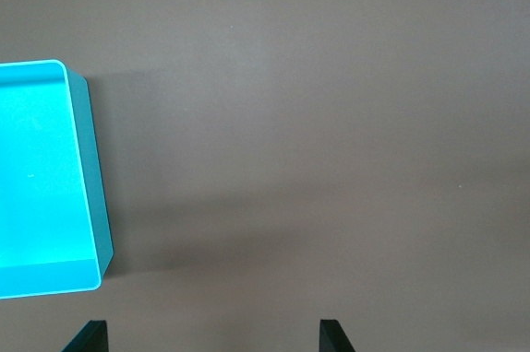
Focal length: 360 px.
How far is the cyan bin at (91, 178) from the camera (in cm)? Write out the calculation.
Physical size ≈ 32.4 cm
Edge pixels: (11, 63), (27, 295)
Size in pixels = √((27 − 11)² + (295 − 63)²) = 233 px
Depth = focal length × physical size ÷ size in pixels = 360 × 32.4 ÷ 233 = 50.1 cm
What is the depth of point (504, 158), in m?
0.623
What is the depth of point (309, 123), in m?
0.589
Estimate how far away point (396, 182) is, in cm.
61.9
